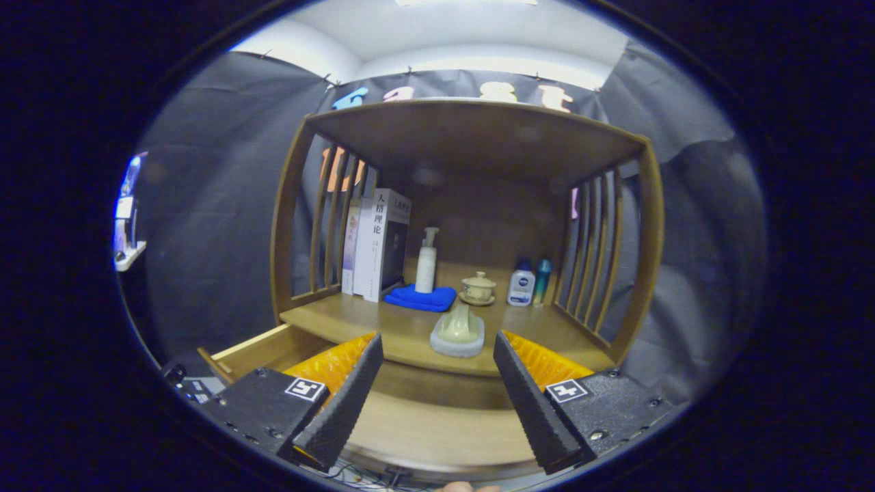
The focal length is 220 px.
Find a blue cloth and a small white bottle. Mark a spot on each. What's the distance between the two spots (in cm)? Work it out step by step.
Blue cloth: at (435, 301), depth: about 45.6 cm
Small white bottle: at (521, 288), depth: about 52.5 cm
Gap across the image: about 21.3 cm
Depth gap = 52.5 - 45.6 = 6.9 cm
Straight-line distance = sqrt(gap across the image^2 + depth gap^2) = sqrt(21.3^2 + 6.9^2) = 22.4 cm
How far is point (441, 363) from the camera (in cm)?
24.3
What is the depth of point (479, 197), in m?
0.585
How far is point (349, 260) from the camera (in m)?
0.459
